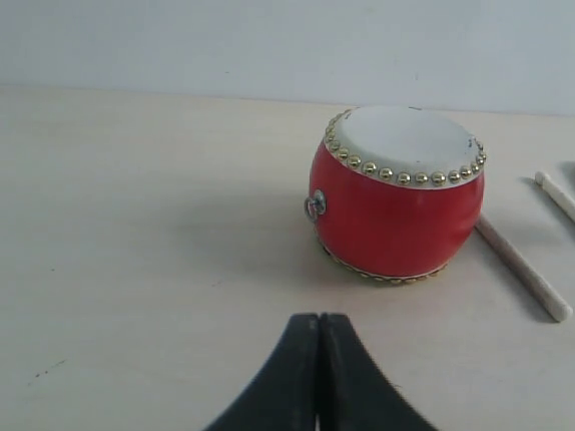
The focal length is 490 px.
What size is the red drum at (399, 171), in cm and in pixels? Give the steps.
True span: about 14.7 cm
Opposite edges: (379, 279), (411, 108)
Span in the image = sqrt((411 - 379)^2 + (279 - 108)^2) = 174 px
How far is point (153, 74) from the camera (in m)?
0.650
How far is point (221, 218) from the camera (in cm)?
45.2
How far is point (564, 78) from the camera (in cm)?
71.0
